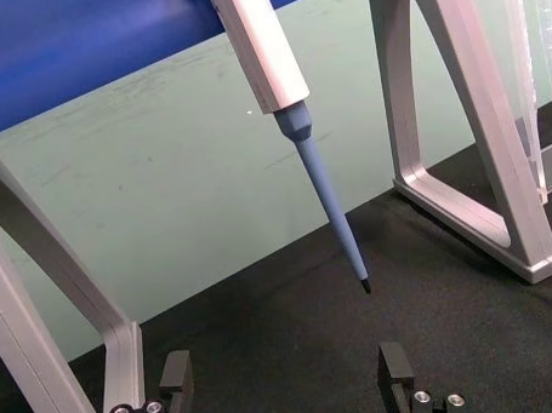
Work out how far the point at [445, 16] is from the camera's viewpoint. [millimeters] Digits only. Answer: 253
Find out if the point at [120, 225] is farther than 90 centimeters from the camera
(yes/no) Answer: No.
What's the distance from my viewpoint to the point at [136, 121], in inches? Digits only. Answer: 25
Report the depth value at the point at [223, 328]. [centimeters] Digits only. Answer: 37
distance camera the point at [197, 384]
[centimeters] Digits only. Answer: 33
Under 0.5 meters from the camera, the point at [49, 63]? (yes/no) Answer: Yes.
